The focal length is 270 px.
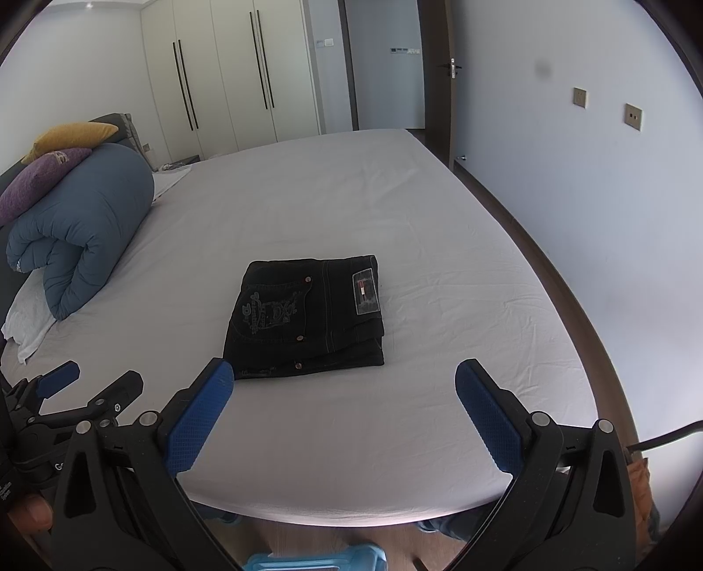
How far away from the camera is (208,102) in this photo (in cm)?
192.0

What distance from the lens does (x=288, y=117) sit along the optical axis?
84.79 inches

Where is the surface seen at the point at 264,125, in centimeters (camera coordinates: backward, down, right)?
(-217.8, -154.8, -77.6)

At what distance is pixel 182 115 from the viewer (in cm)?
196.3

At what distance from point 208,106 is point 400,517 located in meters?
3.00

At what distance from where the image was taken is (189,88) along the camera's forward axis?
1763 mm

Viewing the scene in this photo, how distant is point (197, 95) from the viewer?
1841mm

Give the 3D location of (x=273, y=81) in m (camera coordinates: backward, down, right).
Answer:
(-1.876, -1.871, -0.654)

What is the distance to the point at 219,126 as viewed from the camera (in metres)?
2.11

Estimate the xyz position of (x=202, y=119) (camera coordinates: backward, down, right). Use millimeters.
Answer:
(-2033, -1667, -1421)

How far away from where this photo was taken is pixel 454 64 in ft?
5.36

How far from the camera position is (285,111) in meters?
2.10

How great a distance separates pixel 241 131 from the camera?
86.04 inches
